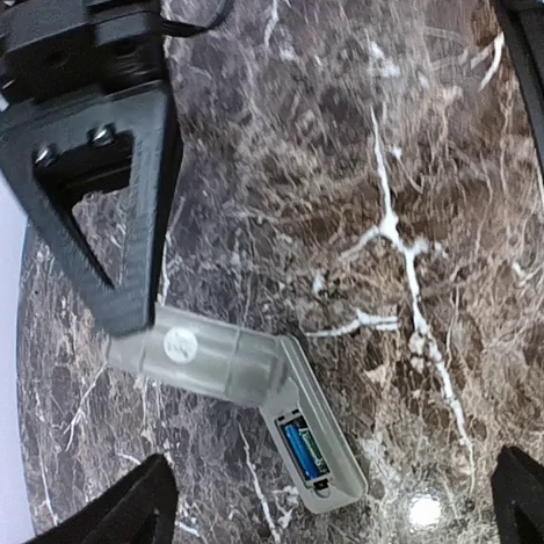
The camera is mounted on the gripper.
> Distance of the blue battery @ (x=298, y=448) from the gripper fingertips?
That's about 182 millimetres.
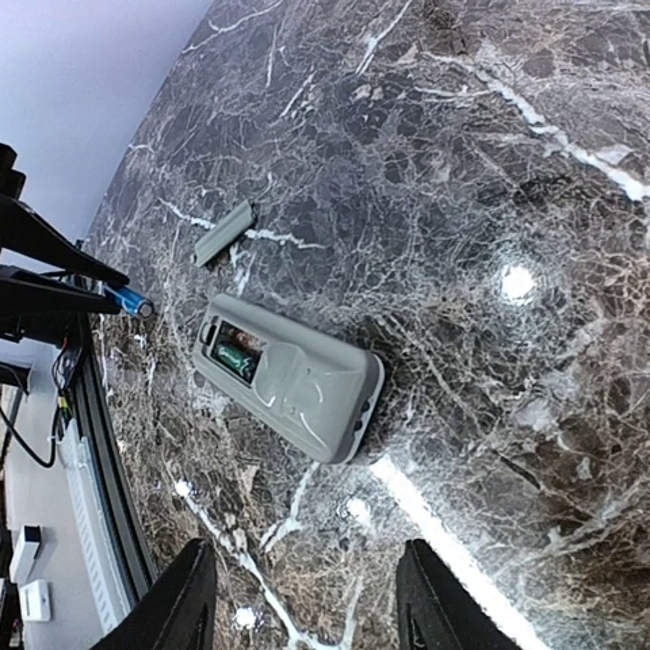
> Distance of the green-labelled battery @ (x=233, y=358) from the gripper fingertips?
That's about 148 millimetres.
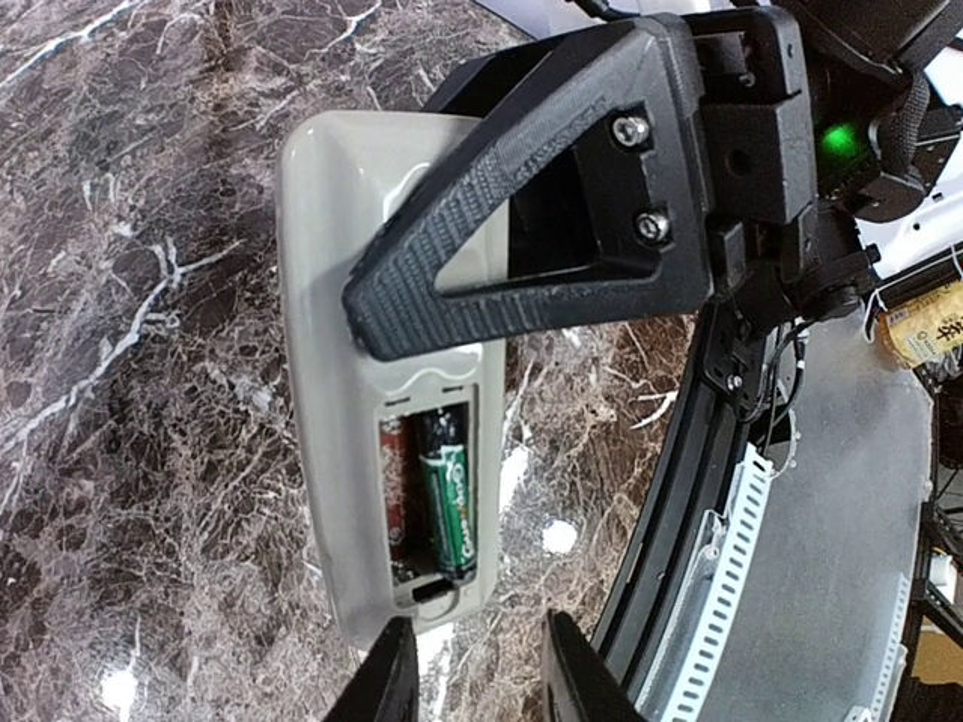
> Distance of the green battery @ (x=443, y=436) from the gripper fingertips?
That's about 43 millimetres.
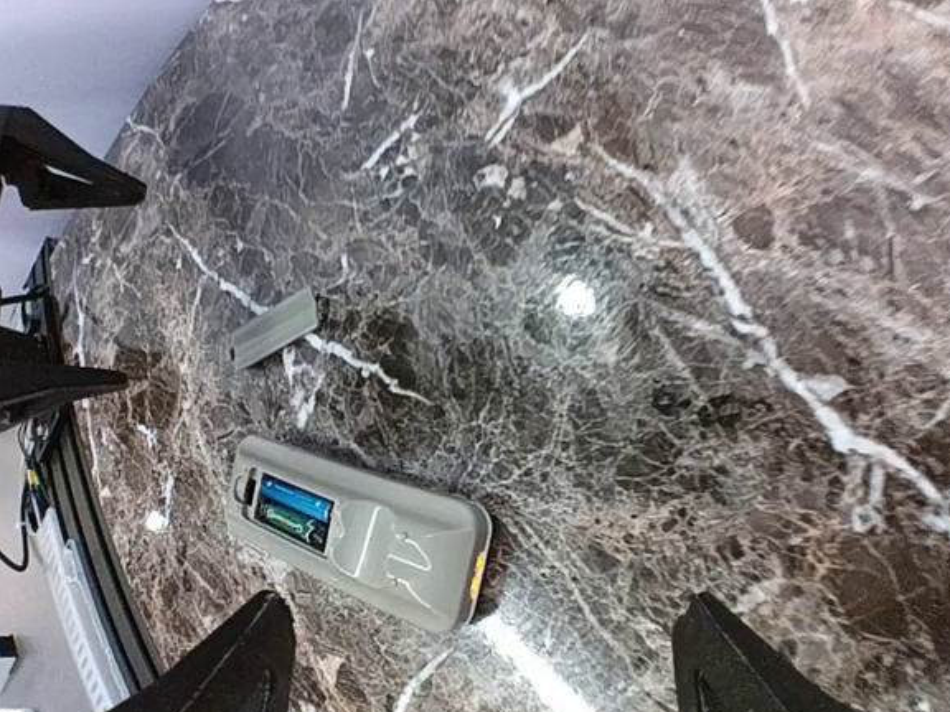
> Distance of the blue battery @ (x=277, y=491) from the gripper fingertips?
That's about 154 millimetres.
